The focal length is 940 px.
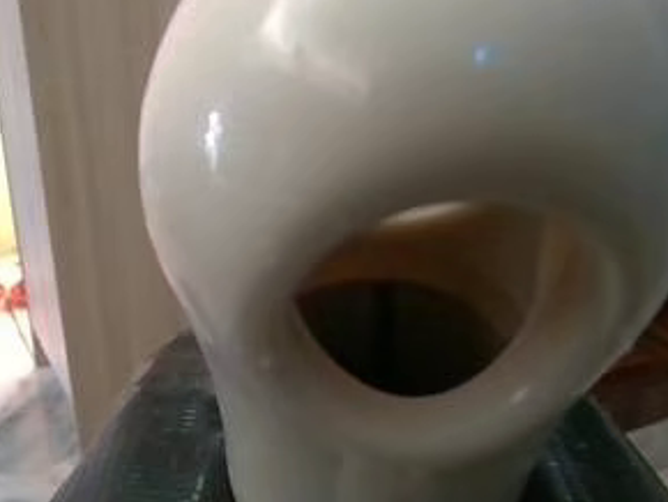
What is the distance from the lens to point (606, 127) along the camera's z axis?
0.061 meters

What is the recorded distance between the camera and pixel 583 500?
68mm

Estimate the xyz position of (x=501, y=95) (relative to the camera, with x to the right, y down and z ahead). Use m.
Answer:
(0.010, -0.009, 0.058)

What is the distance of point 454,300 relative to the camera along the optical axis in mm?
64

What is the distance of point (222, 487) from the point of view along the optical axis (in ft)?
0.213

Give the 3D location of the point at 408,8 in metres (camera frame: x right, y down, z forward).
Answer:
(0.004, -0.015, 0.058)

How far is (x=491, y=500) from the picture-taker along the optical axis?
0.199ft

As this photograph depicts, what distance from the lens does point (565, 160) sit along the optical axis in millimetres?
61

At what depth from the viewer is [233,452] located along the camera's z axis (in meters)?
0.061

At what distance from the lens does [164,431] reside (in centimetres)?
6.8

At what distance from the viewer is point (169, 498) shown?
0.063 meters
